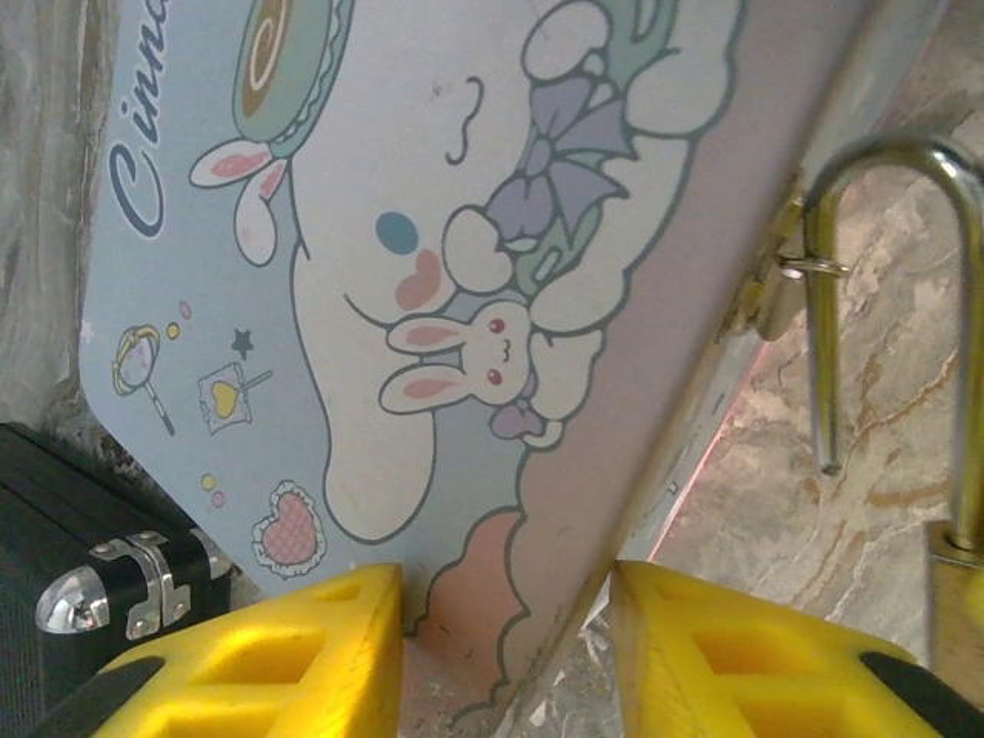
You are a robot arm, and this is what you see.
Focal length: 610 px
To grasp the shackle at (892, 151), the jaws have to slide right.
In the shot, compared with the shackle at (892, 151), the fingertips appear lower.
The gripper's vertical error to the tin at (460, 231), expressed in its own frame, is 5 centimeters up.
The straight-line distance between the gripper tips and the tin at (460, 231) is 6 centimeters.
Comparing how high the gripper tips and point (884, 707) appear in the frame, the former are higher.
